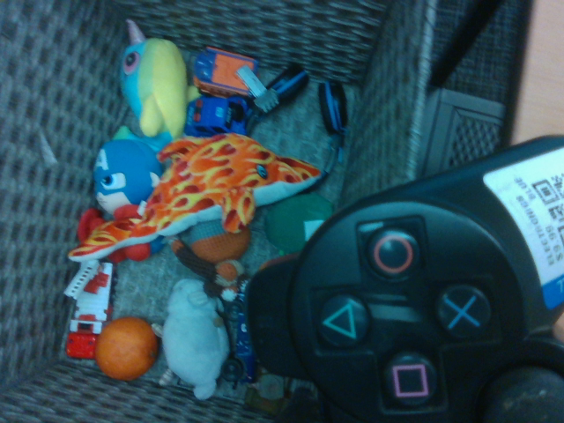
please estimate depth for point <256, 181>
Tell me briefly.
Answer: The depth of point <256, 181> is 671 mm.
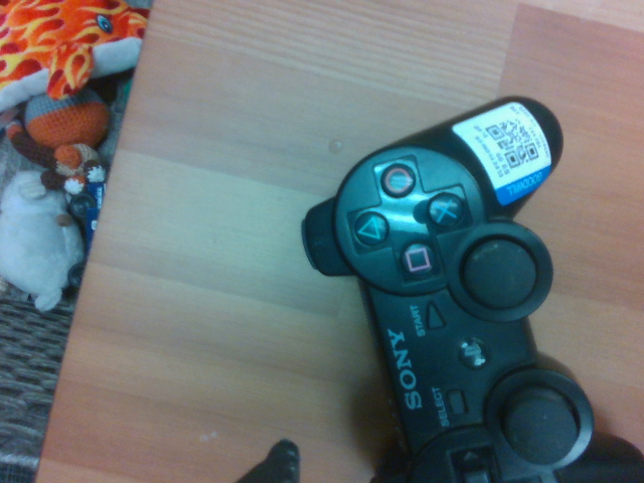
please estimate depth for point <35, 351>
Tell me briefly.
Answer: The depth of point <35, 351> is 531 mm.
